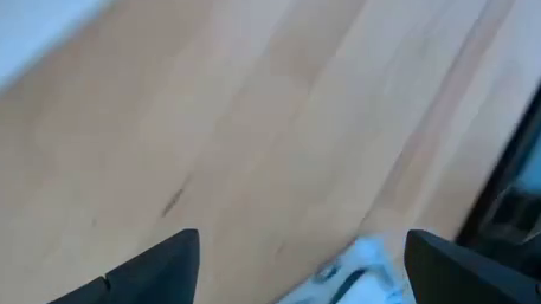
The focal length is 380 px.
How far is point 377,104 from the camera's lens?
0.302 metres

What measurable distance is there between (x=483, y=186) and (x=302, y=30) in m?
0.212

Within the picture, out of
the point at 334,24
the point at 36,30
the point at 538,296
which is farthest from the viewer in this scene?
the point at 334,24

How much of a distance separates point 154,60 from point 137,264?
191 millimetres

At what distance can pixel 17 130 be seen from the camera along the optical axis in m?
0.218

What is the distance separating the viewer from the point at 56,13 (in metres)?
0.223

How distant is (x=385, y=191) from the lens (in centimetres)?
30.7

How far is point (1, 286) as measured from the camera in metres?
0.215

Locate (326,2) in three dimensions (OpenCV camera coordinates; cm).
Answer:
(4.0, -10.7, 28.6)

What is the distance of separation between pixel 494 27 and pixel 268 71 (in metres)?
0.211

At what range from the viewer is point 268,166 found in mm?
271

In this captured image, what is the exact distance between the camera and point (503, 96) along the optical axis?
347 mm

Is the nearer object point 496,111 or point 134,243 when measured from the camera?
point 134,243

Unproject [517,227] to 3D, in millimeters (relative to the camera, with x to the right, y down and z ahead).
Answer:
(197, 61, 309)

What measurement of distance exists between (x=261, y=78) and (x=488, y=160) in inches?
8.66

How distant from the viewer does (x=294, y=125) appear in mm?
278

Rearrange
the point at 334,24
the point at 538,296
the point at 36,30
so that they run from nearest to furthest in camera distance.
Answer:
the point at 538,296
the point at 36,30
the point at 334,24

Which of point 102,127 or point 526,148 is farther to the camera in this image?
point 526,148

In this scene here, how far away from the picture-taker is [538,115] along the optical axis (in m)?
0.354

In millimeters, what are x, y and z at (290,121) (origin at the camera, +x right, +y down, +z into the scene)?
(14, -22, 277)

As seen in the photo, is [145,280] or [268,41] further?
[268,41]

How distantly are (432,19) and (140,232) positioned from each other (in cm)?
27.6

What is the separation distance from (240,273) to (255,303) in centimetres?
2.5
